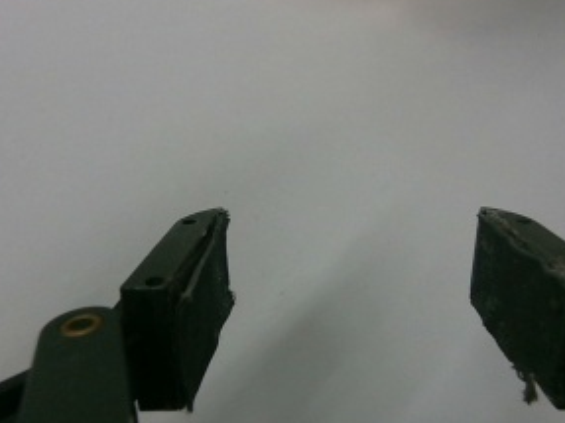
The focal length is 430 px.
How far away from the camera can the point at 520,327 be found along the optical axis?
7.8 centimetres

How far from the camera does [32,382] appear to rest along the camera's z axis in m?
0.06

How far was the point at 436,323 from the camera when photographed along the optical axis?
0.473 feet

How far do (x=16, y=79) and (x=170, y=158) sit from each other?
9.0 cm

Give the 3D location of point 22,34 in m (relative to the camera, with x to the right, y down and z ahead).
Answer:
(-0.131, -0.090, 0.225)

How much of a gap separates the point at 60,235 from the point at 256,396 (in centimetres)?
9.5

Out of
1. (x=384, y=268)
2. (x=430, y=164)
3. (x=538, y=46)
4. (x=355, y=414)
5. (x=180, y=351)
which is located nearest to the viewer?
(x=180, y=351)

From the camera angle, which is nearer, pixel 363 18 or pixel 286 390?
pixel 286 390

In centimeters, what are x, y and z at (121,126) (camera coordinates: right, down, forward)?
(-7.0, -3.7, 19.2)

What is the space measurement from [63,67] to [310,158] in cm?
12.9

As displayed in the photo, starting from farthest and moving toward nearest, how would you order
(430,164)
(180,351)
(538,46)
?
(538,46) → (430,164) → (180,351)

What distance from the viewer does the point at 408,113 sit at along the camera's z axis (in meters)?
0.19

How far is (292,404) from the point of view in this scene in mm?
133

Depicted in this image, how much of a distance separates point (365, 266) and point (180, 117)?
106 mm

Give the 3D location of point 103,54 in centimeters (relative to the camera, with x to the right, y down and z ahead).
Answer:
(-8.8, -7.8, 21.7)

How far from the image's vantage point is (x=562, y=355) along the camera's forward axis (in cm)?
6.7

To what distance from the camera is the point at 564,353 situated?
6.7 centimetres

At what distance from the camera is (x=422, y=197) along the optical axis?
171 millimetres

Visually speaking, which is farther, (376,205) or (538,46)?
(538,46)

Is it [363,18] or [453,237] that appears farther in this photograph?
[363,18]

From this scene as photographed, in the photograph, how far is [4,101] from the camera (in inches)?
7.93

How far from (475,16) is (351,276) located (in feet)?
0.57

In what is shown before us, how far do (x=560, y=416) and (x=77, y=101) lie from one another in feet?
0.74
